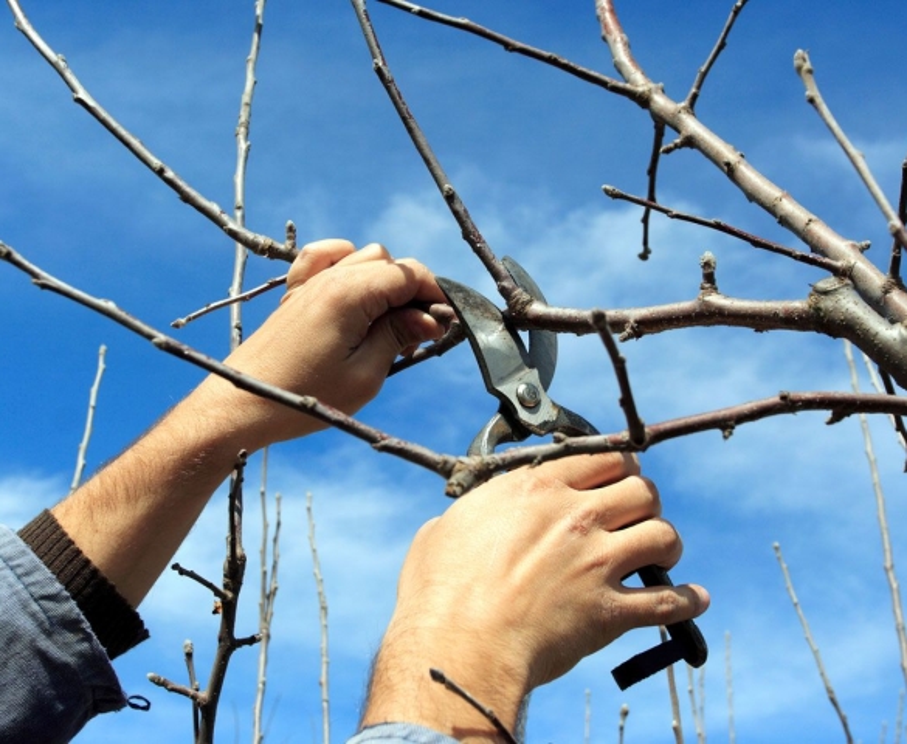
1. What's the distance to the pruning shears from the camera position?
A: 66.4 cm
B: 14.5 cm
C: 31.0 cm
A
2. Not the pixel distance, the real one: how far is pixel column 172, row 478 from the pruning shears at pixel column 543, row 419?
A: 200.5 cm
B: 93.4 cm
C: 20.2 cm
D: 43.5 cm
C
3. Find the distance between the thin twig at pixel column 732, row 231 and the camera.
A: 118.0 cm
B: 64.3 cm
B
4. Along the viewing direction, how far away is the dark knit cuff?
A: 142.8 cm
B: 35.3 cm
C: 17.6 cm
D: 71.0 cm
D
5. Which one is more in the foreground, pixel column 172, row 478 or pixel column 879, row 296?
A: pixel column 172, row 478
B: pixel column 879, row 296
B
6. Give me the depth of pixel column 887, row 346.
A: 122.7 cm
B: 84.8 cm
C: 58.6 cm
C
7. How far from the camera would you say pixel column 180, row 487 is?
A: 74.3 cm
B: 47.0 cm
A
